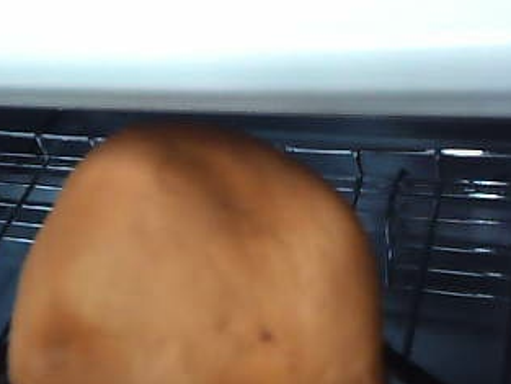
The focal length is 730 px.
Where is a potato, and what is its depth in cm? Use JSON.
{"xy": [195, 360], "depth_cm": 9.5}
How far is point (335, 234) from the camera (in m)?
0.106
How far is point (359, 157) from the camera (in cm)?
28.7
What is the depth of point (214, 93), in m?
0.082
